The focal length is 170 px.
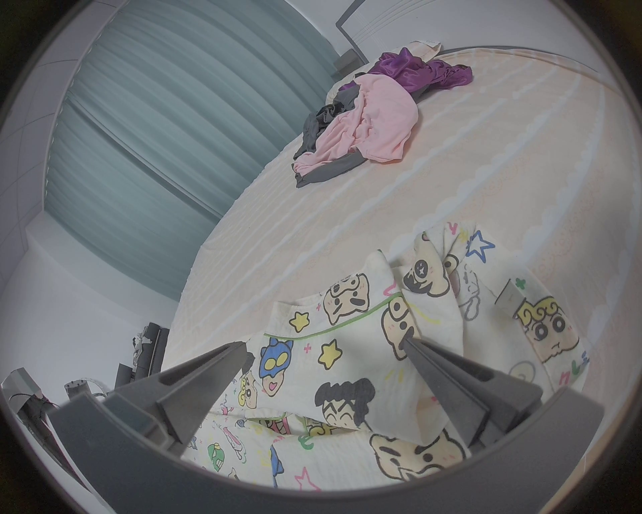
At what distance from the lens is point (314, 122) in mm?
347

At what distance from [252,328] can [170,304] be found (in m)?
2.64

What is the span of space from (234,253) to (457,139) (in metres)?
0.56

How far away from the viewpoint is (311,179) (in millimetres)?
353

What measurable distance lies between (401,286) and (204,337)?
45.4cm

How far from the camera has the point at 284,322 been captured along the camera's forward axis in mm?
169

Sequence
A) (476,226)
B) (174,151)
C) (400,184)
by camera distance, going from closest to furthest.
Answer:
(476,226)
(400,184)
(174,151)

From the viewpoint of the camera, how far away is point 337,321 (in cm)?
13.0

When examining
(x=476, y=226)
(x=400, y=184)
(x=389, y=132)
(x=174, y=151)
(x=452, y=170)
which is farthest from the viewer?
(x=174, y=151)

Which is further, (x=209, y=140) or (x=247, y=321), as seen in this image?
(x=209, y=140)

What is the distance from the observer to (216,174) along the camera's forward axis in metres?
1.26

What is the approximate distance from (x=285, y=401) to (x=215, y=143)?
1646mm

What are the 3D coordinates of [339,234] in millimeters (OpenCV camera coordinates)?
(24, -30, 217)

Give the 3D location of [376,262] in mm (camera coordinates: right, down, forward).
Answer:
(44, 4, 130)

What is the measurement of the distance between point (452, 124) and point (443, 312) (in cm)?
27.6

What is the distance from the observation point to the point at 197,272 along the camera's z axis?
857 millimetres

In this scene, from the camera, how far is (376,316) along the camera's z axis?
10.9 centimetres

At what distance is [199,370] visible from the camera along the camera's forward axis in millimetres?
53

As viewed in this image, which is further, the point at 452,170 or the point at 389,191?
the point at 389,191

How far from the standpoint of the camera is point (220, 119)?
998mm

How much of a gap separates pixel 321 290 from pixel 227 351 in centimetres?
12.6

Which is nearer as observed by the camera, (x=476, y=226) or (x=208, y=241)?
(x=476, y=226)

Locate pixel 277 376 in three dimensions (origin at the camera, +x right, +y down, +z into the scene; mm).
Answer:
(-38, 105, 134)
